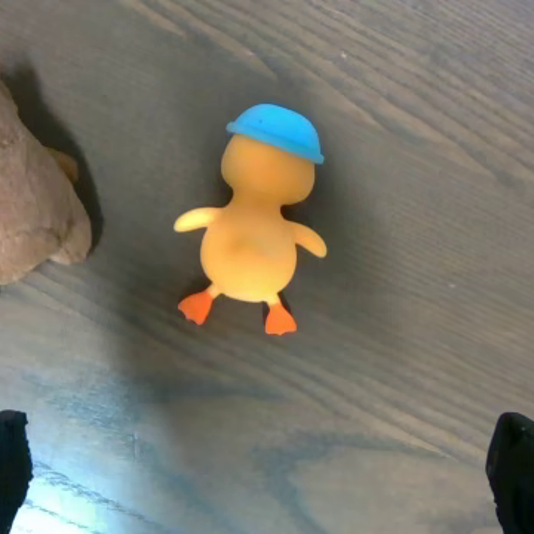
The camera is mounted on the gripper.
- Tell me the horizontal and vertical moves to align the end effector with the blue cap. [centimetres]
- right: 0.8 centimetres, up: 3.1 centimetres
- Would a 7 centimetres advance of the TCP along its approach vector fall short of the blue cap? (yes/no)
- yes
